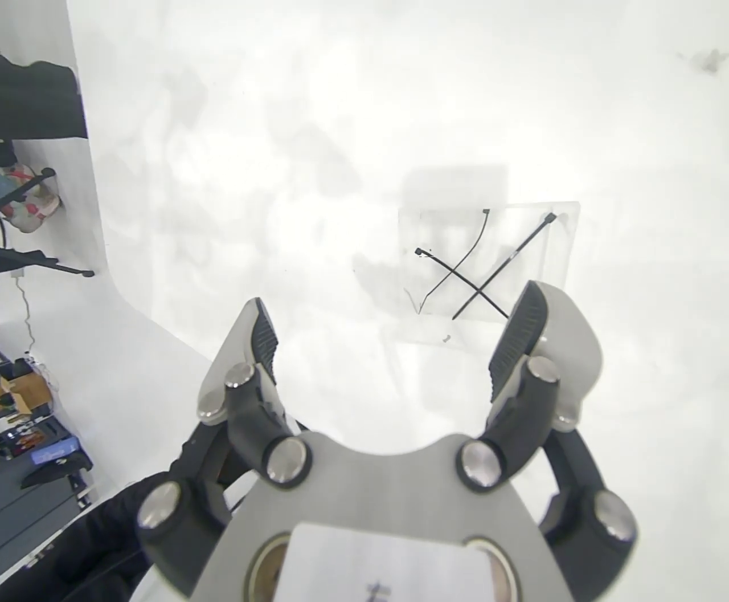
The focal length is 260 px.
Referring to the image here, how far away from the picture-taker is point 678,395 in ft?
0.532

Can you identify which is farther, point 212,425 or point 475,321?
point 475,321

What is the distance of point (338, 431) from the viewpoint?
0.952ft

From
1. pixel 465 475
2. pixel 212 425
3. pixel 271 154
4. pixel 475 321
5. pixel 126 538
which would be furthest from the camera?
pixel 126 538

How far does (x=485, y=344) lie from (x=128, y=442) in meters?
3.561

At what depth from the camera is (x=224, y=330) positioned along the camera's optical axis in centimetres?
31.9

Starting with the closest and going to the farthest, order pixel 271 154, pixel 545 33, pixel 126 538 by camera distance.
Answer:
pixel 545 33 < pixel 271 154 < pixel 126 538

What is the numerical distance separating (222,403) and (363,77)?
0.681 ft

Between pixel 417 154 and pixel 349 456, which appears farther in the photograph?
pixel 417 154

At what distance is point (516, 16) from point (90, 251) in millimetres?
2643

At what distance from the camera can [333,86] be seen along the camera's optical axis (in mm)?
186

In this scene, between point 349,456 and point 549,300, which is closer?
point 349,456

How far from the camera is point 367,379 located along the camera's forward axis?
0.831ft

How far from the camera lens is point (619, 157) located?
5.53 inches

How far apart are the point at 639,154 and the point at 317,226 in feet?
0.711

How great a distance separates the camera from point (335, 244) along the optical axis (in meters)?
0.223

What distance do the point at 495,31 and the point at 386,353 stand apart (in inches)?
9.30

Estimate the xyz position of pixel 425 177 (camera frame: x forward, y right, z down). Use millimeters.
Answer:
(180, 28, -74)

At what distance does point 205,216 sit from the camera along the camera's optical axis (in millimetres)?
270

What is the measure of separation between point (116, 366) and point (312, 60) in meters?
2.933

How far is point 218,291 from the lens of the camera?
29.9cm

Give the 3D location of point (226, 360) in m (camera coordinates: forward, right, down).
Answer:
(0.092, -0.058, 0.029)

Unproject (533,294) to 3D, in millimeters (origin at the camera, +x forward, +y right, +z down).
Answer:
(91, 53, 5)
